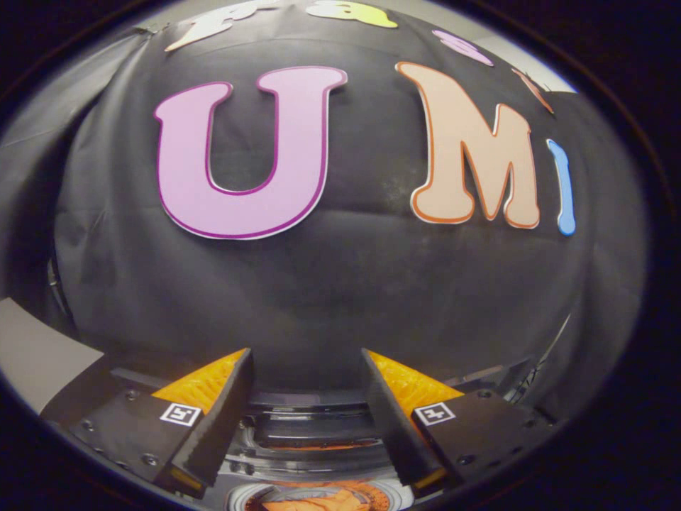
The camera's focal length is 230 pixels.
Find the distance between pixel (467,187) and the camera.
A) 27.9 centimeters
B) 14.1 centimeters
A)
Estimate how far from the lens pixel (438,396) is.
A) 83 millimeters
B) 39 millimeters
A)
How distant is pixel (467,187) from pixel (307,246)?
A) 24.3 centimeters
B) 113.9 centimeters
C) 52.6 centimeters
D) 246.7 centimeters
A)
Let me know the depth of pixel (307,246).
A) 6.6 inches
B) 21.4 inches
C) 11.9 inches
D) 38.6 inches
C)
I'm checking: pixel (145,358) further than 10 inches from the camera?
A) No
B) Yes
B)
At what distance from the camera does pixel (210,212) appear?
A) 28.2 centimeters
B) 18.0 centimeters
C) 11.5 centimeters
A)
